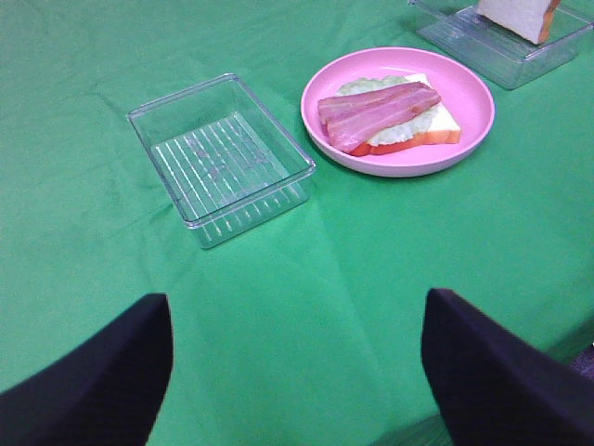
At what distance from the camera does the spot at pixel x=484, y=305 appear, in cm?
38.3
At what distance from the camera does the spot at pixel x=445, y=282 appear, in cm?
39.8
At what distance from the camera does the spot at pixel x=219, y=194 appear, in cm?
48.3
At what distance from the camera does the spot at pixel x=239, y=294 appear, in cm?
40.4
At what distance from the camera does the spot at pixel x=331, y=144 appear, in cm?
50.3
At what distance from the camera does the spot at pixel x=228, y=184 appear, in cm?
49.2
